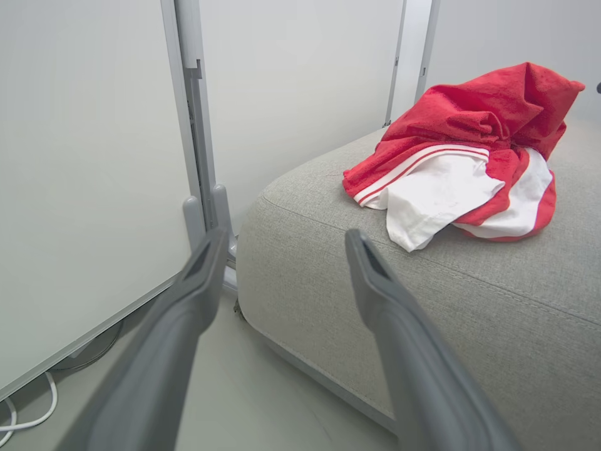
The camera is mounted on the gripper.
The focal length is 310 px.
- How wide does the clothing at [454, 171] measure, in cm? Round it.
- 24 centimetres
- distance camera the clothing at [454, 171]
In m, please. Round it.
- 0.30 metres
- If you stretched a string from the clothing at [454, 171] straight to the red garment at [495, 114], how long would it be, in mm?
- 84 millimetres
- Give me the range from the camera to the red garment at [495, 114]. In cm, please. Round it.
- 32 centimetres
